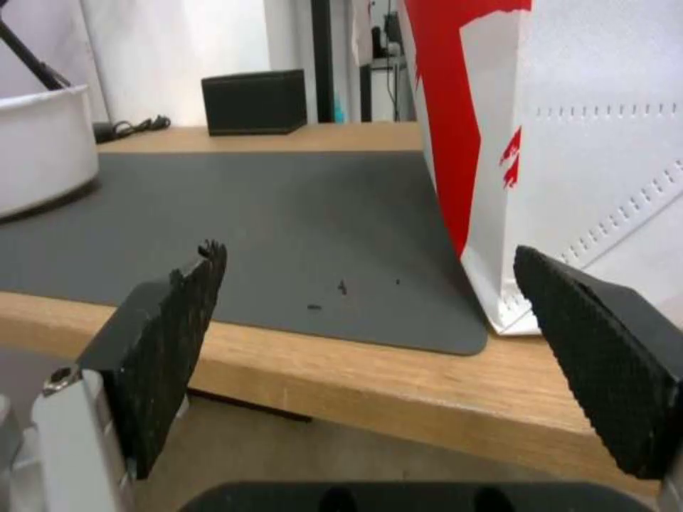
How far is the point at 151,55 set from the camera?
3.026 ft

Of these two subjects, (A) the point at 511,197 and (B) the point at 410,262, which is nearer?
(A) the point at 511,197

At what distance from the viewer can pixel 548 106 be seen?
0.194 meters

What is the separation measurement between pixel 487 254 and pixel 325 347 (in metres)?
0.120

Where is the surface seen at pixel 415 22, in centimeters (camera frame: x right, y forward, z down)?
(5.0, 23.7, -12.1)

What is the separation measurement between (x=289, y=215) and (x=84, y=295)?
205 millimetres

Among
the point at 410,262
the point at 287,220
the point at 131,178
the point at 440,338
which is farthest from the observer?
the point at 131,178

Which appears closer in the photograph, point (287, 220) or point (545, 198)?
point (545, 198)

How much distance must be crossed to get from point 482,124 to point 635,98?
79 millimetres

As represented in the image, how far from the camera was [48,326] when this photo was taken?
11.33 inches

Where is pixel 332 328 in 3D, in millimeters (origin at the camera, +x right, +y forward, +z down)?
(-8, 256, 40)

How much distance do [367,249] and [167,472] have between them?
1.173 meters

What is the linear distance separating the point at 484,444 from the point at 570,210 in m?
0.119

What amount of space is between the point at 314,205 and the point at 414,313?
0.200 m

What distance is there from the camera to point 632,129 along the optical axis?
0.194 m

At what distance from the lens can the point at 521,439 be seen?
0.189m

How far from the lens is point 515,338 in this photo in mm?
233

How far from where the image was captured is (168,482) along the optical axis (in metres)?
1.144

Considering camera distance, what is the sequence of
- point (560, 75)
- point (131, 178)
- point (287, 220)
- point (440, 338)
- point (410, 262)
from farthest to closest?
point (131, 178) → point (287, 220) → point (410, 262) → point (440, 338) → point (560, 75)

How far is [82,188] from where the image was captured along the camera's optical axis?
21.66 inches

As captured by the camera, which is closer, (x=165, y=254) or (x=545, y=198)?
(x=545, y=198)

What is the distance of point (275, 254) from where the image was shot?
0.341 metres

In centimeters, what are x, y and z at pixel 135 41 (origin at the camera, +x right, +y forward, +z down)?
(-55.8, 92.0, -43.2)
